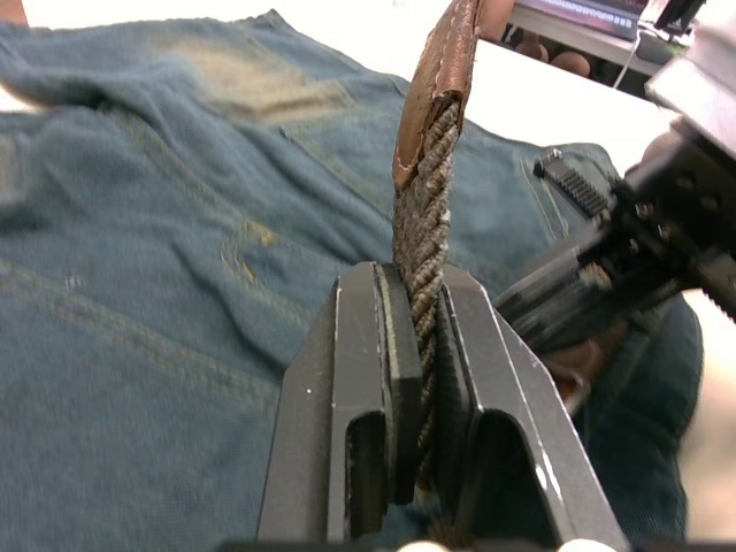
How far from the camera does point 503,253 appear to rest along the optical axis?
0.277m

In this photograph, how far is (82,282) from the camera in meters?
0.210

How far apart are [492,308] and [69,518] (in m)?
0.151

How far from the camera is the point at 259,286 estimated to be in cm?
21.9

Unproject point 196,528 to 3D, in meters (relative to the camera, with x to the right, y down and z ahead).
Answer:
(-0.054, 0.081, 0.142)

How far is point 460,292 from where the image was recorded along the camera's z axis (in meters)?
0.073

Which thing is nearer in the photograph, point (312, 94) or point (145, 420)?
point (145, 420)

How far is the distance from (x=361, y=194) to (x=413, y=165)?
0.731ft

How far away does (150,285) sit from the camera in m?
0.216

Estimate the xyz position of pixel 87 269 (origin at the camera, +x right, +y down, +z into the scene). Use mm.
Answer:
(-133, 0, 217)

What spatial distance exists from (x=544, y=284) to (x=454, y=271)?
103 millimetres

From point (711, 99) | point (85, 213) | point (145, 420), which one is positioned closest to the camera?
point (711, 99)

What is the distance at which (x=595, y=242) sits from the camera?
16.6 centimetres

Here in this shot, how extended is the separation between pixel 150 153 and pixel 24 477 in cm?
19.3

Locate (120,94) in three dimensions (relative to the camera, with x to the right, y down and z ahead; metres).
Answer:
(-0.158, -0.112, 0.291)

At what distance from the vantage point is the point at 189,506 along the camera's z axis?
0.147 metres

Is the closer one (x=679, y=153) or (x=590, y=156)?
(x=679, y=153)

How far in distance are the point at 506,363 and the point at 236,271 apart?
18.2 centimetres

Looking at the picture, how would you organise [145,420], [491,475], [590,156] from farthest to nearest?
[590,156]
[145,420]
[491,475]

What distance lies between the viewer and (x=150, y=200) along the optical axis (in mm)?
257

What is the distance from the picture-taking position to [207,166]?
283 mm

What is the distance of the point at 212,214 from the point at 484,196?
18.8cm
